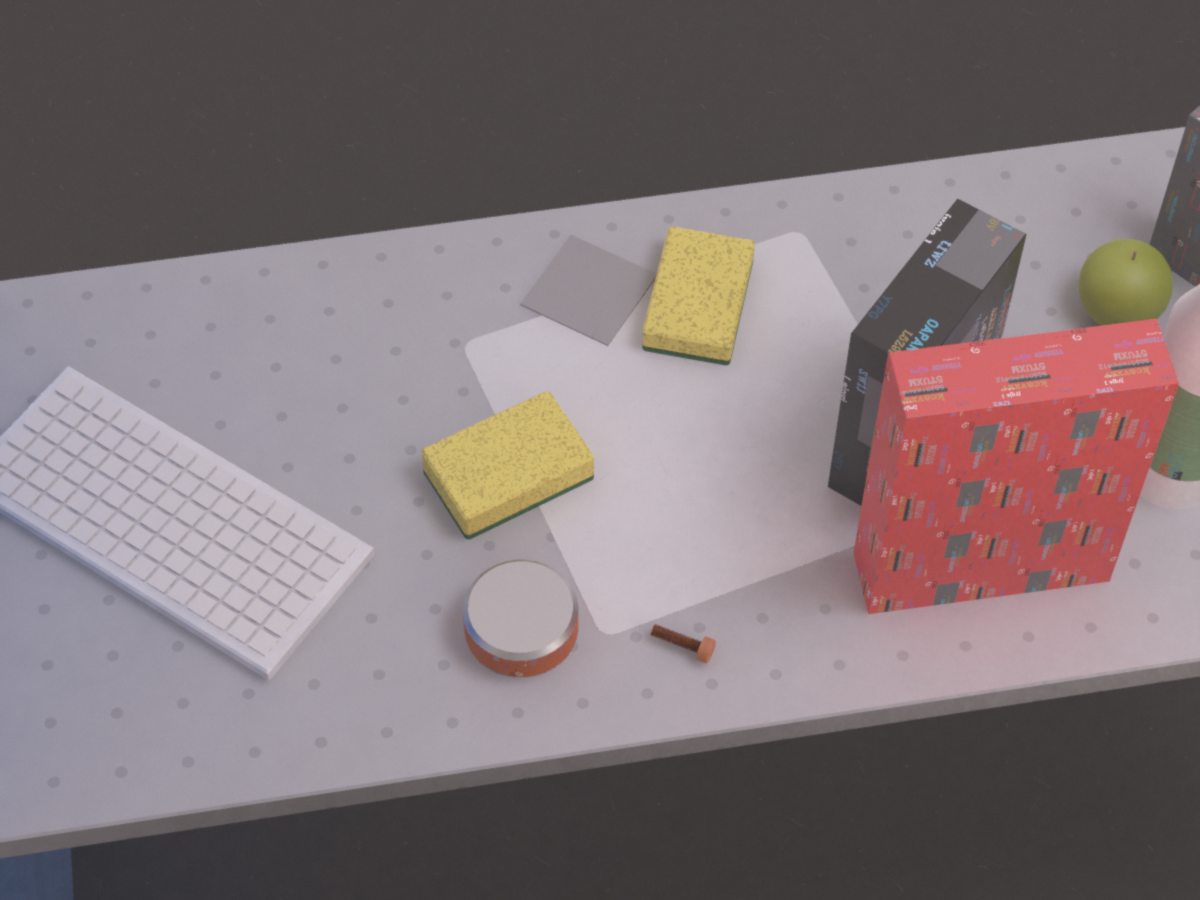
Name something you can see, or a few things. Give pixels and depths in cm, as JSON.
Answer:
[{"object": "sponge", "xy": [508, 464], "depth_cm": 190.2}, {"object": "box", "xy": [1009, 463], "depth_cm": 171.7}]

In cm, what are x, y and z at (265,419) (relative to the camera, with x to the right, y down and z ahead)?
(-26.3, -2.4, 196.3)

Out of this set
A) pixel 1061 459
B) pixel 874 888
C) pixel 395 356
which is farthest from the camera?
pixel 874 888

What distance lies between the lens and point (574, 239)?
205.9 centimetres

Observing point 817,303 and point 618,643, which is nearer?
point 618,643

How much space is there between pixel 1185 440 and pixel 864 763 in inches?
28.59

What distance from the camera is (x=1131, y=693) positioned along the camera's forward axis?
251.9cm

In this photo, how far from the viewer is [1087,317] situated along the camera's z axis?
202.1 cm

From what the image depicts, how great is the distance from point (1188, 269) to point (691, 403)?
1.394ft

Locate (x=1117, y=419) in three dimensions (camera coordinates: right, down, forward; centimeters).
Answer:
(35.1, -2.1, 169.1)

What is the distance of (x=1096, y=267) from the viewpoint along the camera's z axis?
6.481ft

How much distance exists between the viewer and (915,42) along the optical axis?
2999 mm

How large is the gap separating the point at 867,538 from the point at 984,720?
0.72 meters

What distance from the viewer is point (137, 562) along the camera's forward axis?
187.1 cm

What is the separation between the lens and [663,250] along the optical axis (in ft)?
6.64

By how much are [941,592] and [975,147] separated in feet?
3.81

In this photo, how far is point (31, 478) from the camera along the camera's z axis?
1912mm

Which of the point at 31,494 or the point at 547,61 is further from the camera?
the point at 547,61
